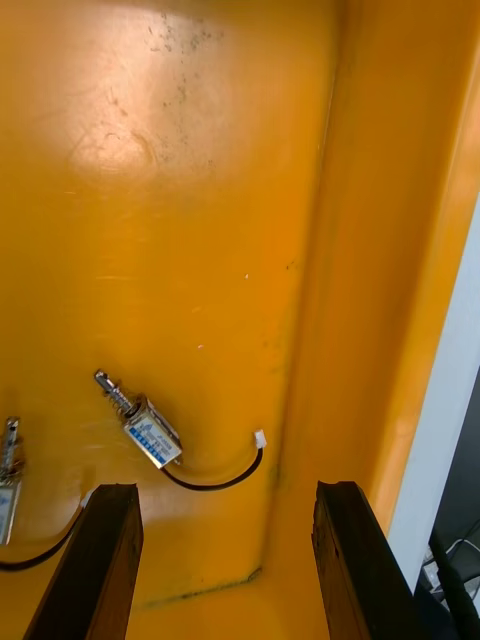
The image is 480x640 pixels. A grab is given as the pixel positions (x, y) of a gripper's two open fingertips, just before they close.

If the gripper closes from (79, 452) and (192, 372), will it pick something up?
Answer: Yes

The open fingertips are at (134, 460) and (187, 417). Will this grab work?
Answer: Yes

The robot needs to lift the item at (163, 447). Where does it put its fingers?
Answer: [[101, 434], [169, 386]]

